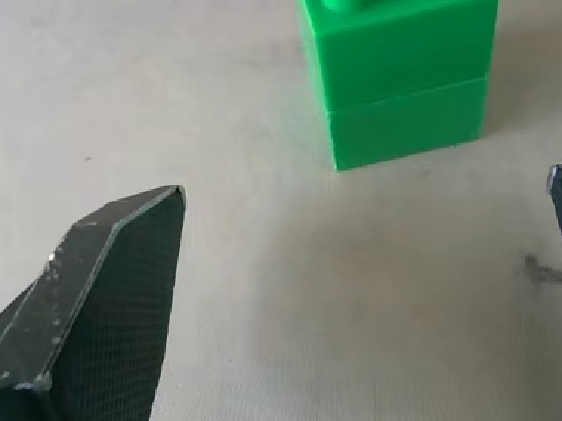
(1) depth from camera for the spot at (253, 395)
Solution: roughly 4.2 inches
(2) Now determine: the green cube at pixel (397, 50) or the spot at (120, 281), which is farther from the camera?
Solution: the green cube at pixel (397, 50)
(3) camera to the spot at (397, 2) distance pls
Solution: roughly 4.0 inches
